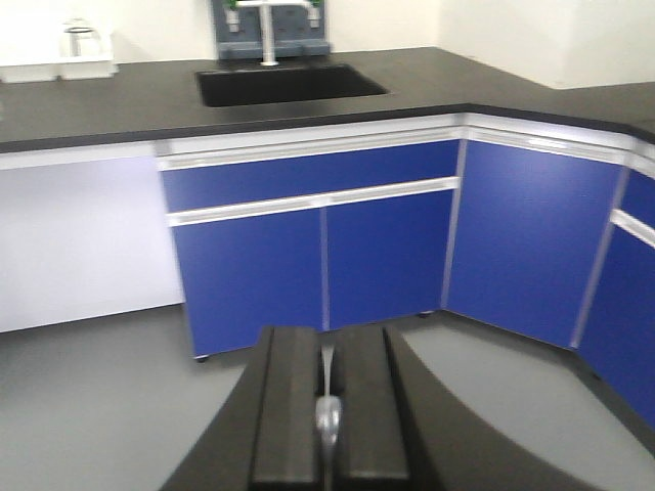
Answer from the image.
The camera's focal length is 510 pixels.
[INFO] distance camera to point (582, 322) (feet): 4.6
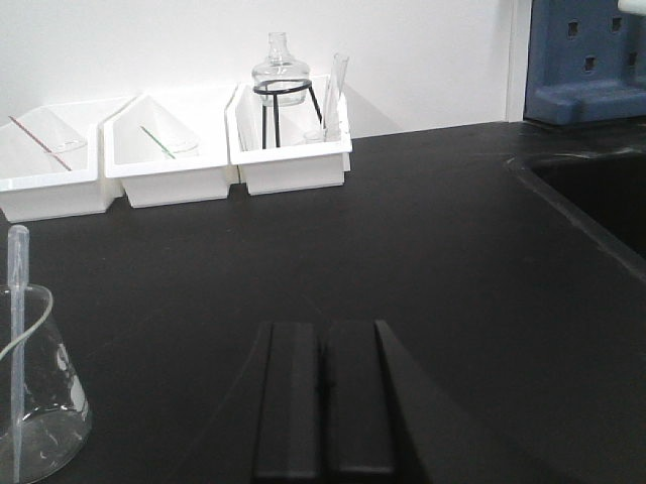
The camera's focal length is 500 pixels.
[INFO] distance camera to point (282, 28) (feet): 2.6
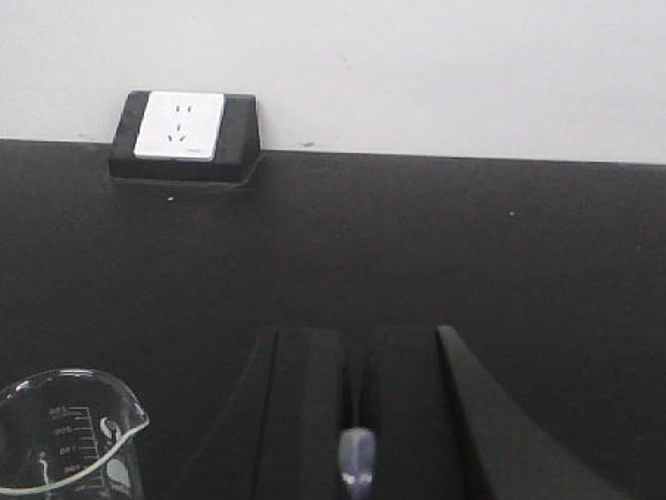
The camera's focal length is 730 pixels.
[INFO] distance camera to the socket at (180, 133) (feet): 2.6
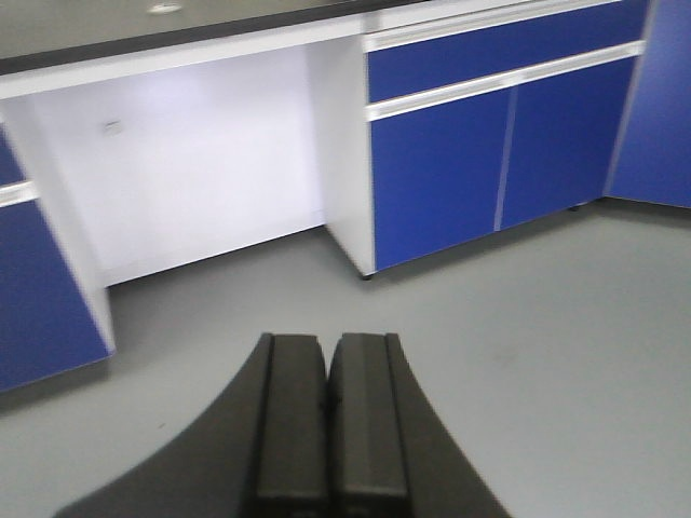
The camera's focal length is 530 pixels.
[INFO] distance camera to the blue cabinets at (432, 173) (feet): 4.1
